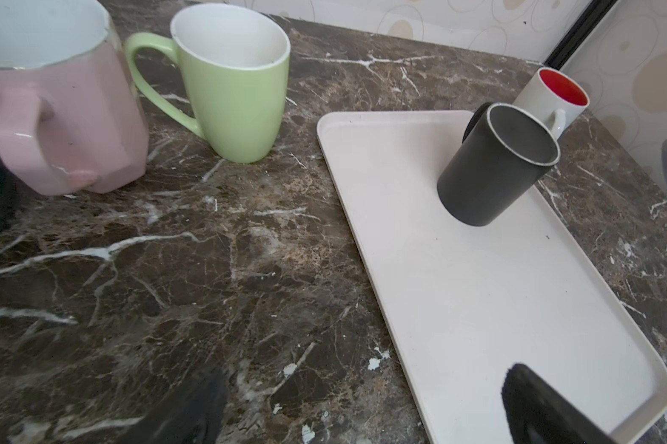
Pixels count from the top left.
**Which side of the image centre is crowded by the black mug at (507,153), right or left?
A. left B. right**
B

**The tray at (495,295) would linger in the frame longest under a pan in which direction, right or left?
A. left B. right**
B

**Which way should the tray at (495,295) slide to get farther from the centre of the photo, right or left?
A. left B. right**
B

